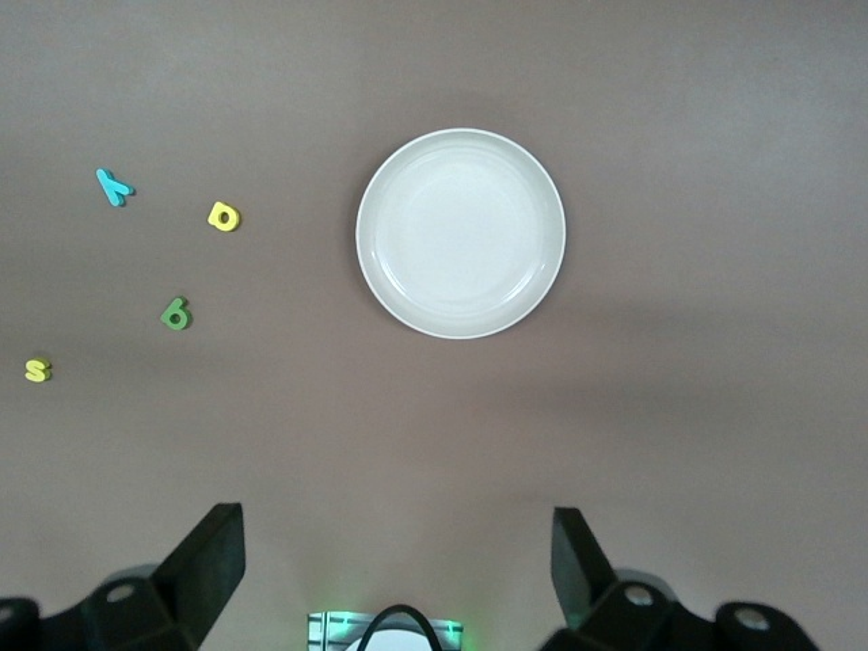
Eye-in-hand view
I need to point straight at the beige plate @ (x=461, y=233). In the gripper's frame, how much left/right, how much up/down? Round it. Move the gripper 0.04 meters to the right and 0.11 meters up.
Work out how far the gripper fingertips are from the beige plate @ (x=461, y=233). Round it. The beige plate is 0.38 meters away.
